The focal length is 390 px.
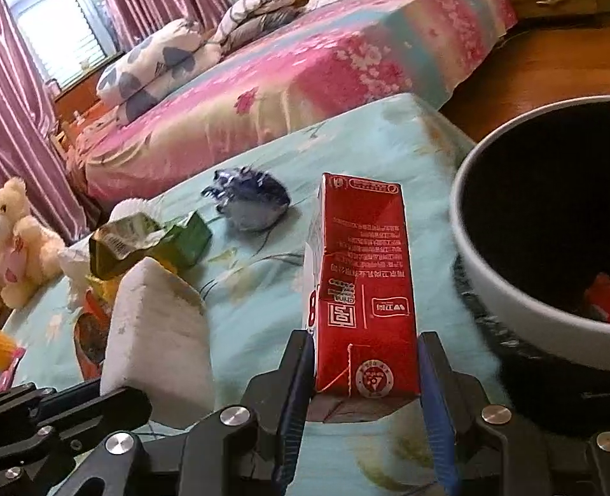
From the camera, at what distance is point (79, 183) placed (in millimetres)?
2030

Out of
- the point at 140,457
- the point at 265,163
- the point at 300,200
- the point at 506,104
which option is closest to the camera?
the point at 140,457

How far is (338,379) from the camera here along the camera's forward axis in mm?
104

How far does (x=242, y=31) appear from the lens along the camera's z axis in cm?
181.0

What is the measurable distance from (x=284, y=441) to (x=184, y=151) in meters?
1.009

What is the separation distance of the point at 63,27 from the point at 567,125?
3.599m

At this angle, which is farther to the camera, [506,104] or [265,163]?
[506,104]

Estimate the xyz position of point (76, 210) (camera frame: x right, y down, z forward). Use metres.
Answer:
(-1.483, -0.232, 2.238)

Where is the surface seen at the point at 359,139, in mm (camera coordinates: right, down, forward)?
(48, -99, 351)

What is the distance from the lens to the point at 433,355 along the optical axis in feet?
0.327

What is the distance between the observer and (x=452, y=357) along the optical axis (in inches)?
6.12

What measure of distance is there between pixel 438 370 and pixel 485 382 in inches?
2.53

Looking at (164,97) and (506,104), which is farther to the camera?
(164,97)

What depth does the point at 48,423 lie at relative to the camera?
128 mm

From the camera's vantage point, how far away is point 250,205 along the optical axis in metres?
0.306

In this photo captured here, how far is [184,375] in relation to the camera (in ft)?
0.555

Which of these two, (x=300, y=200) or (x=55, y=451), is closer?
(x=55, y=451)

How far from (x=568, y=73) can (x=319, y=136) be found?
4.207 feet

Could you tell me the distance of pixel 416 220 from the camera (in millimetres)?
232

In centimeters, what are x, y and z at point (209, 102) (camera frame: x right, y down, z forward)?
(-23.6, -34.3, 88.7)

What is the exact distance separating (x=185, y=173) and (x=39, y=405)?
0.946 m

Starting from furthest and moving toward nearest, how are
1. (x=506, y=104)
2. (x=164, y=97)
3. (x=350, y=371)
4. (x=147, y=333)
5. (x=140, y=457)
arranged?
1. (x=164, y=97)
2. (x=506, y=104)
3. (x=147, y=333)
4. (x=350, y=371)
5. (x=140, y=457)

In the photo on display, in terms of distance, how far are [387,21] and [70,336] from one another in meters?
0.978
